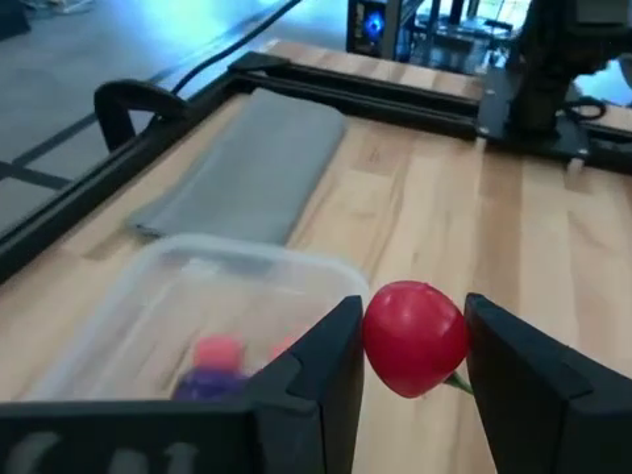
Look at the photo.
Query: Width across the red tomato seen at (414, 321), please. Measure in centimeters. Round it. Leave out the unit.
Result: 2
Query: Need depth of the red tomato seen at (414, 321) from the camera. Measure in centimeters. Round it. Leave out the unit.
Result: 9
